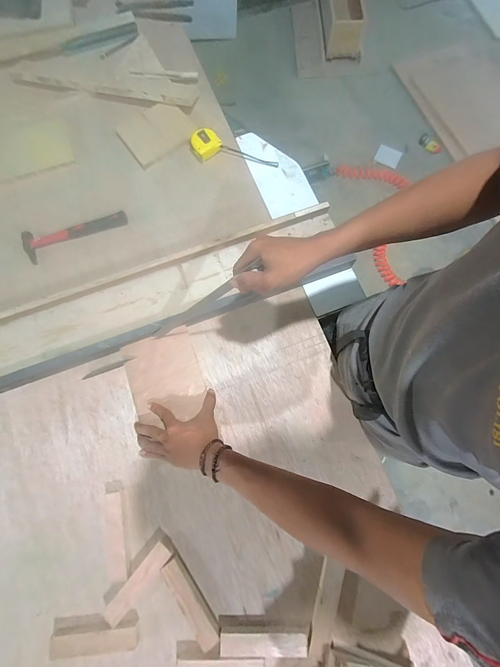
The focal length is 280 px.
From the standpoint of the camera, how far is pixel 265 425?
560 mm

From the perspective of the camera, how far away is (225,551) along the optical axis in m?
0.52

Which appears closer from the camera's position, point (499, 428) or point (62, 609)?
point (499, 428)

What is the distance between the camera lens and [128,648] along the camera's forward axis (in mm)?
463

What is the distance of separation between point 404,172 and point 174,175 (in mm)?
1746

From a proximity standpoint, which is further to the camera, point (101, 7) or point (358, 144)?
point (358, 144)

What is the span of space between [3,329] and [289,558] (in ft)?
2.43

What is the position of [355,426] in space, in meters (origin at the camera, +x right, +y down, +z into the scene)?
(0.209, 0.185, 0.558)

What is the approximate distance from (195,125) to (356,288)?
60.2 cm

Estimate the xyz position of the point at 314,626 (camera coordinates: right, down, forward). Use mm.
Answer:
(111, 502, 482)

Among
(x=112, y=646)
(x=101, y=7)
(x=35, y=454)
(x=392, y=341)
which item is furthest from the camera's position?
(x=101, y=7)

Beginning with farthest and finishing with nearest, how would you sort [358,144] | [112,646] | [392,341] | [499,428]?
[358,144] > [112,646] > [392,341] > [499,428]

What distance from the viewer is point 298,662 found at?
0.47 metres

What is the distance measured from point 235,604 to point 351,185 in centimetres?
199.2

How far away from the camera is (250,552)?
1.682ft

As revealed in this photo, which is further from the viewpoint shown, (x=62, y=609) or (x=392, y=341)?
(x=62, y=609)

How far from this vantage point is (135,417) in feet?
1.88

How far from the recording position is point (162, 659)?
0.48 meters

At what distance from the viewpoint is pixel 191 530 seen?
1.712 ft

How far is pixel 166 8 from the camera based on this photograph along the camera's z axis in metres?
0.92

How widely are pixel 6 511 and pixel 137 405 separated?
30.9cm

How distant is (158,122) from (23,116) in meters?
0.39

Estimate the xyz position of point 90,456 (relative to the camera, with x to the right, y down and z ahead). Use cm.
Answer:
(-31.4, 24.3, 55.5)
